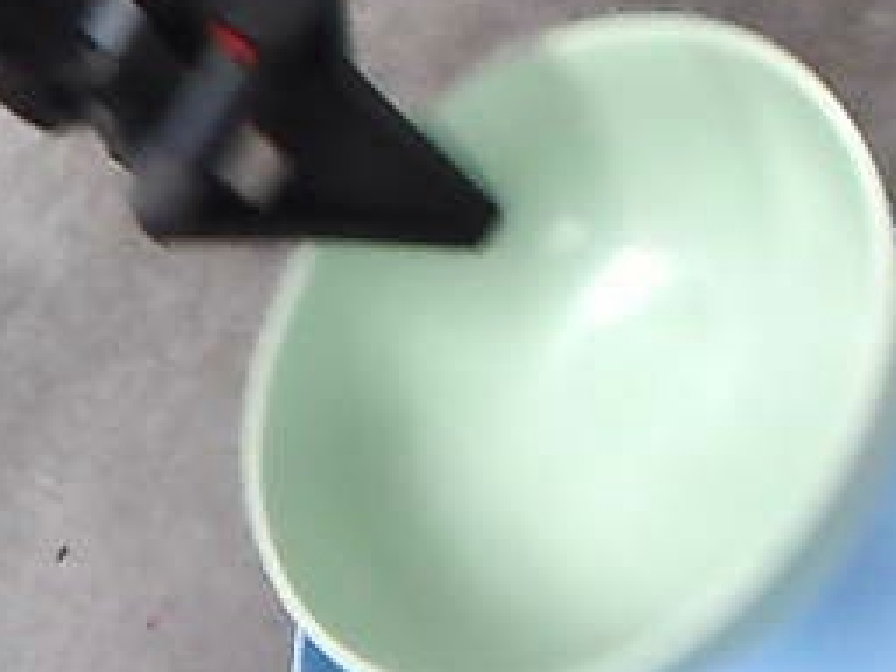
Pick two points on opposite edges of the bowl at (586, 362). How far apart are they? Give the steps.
Physical span ≈ 14.2 cm
Edges: (341, 655), (832, 99)
Apparent span = √((832 − 341)² + (655 − 99)²) = 742 px
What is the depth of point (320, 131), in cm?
31.1
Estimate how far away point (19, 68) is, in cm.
29.6
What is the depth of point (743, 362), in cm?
32.6
